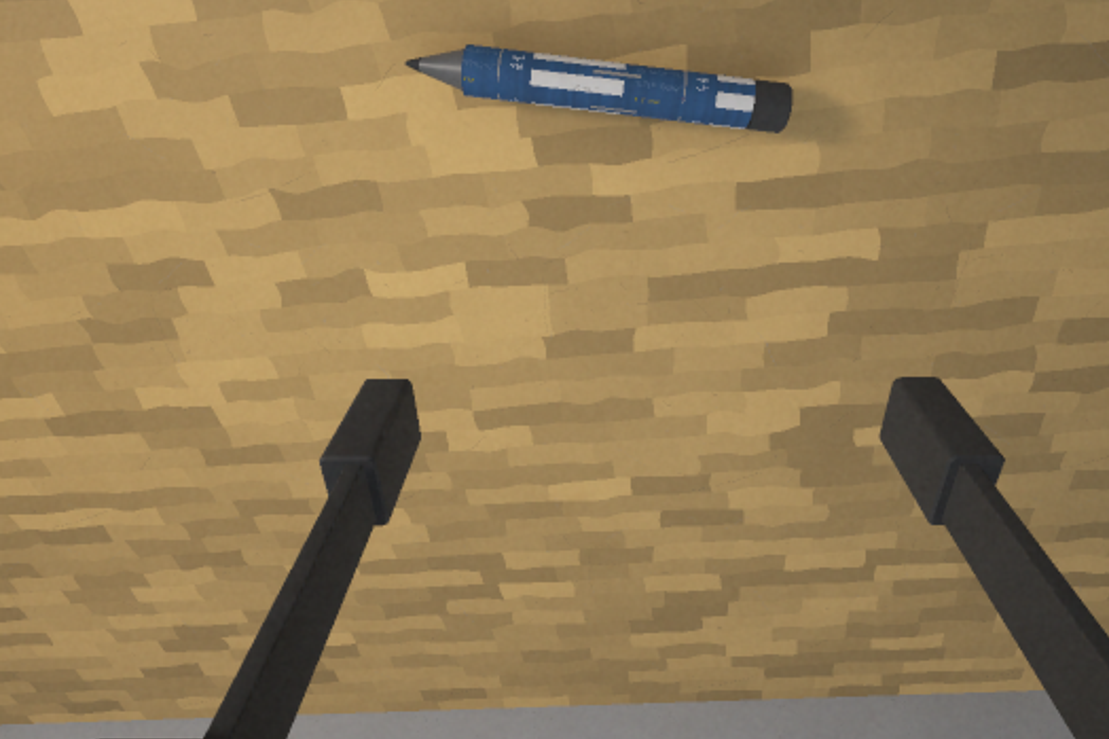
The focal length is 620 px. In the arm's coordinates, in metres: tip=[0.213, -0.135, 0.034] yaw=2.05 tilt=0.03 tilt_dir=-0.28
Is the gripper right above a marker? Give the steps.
Marker: pixel (612, 87)
Where the gripper would land: (637, 216)
Error right in the picture ~ -0.010 m
Error up in the picture ~ 0.050 m
Picture right, in the arm's axes = (cos(yaw), sin(yaw)) = (cos(2.05), sin(2.05)) = (-0.461, 0.887)
Picture up, in the arm's axes = (-sin(yaw), cos(yaw)) = (-0.887, -0.461)
Move = error right * picture right + error up * picture up = -0.010 * (-0.461, 0.887) + 0.050 * (-0.887, -0.461) = (-0.040, -0.032) m
Goal = tip + move = (0.213, -0.135) + (-0.040, -0.032) = (0.173, -0.167) m
Length of the move = sqrt((-0.040)**2 + (-0.032)**2) = 0.051 m
Lined up (within 0.02 m)? 0.051 >= 0.02, so no
